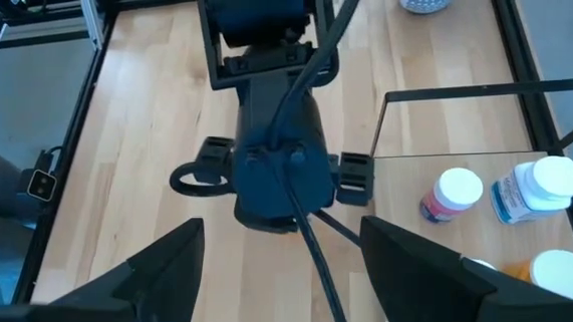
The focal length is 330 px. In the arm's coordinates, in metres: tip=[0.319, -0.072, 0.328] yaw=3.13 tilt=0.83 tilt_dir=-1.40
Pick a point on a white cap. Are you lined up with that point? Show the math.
White cap: pixel (459, 187)
Going straight down, the gripper lands at: (317, 311)
Error right in the image ≈ 0.146 m
Error up in the image ≈ 0.099 m
Image right, in the arm's axes = (cos(yaw), sin(yaw)) = (cos(3.13), sin(3.13)) = (-1.000, 0.012)
Image up, in the arm's axes = (-sin(yaw), cos(yaw)) = (-0.012, -1.000)
Move = error right · image right + error up · image up = 0.146 · (-1.000, 0.012) + 0.099 · (-0.012, -1.000) = (-0.147, -0.097) m
Goal = tip + move = (0.319, -0.072) + (-0.147, -0.097) = (0.172, -0.169) m
Distance to move = √((-0.147)² + (-0.097)²) = 0.176 m
Lined up (within 0.02 m)? 0.176 ≥ 0.02, so no
